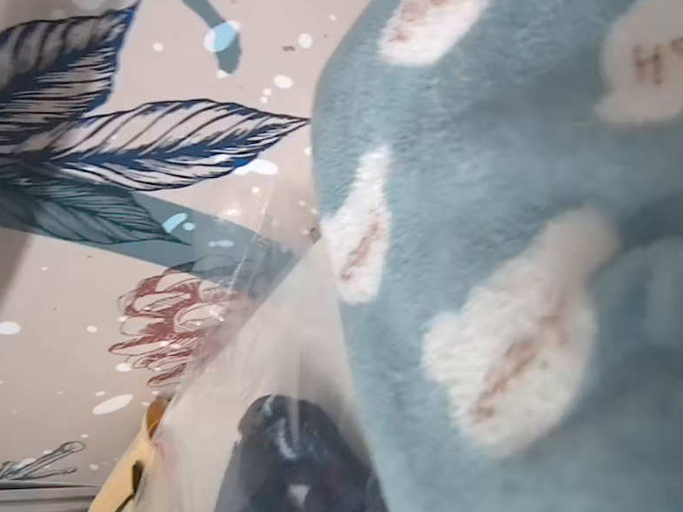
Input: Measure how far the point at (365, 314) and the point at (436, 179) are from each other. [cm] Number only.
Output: 5.7
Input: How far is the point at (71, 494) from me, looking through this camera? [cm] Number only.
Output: 94.9
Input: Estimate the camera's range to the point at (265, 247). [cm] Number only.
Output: 59.4
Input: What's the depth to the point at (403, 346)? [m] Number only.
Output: 0.209
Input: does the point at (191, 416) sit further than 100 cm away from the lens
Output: nope
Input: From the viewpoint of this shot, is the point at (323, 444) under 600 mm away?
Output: yep
